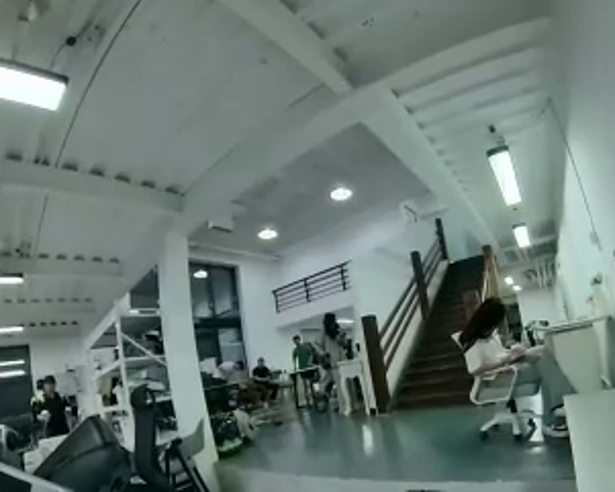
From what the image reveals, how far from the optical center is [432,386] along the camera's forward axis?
3.26 metres

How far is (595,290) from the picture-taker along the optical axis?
1519 millimetres

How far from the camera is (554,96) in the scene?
1.92 m

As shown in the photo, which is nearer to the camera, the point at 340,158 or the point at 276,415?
the point at 340,158

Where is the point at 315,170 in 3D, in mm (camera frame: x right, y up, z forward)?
(74, 869, 3793)

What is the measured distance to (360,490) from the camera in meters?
1.53

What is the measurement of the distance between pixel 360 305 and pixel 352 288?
249 millimetres

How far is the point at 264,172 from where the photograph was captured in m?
2.72

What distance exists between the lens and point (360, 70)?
2.02m

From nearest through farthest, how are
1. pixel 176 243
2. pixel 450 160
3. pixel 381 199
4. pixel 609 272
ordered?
pixel 609 272 < pixel 450 160 < pixel 176 243 < pixel 381 199

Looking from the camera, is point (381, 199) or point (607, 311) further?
point (381, 199)

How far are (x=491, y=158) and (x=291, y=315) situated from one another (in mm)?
3829

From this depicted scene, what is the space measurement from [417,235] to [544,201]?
2039 mm

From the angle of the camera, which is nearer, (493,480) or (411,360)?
(493,480)

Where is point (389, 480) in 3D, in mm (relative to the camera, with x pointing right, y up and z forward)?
(386, -1353, 1420)

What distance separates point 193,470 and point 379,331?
2667mm

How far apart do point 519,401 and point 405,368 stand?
2138 millimetres

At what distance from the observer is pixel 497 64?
75.43 inches

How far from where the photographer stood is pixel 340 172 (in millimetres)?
3836

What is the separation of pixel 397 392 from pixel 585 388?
104.72 inches

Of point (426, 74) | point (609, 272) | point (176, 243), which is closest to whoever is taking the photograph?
point (609, 272)

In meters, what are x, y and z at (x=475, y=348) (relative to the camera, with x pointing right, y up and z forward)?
(1.089, -0.649, 1.760)

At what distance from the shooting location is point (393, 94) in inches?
90.60
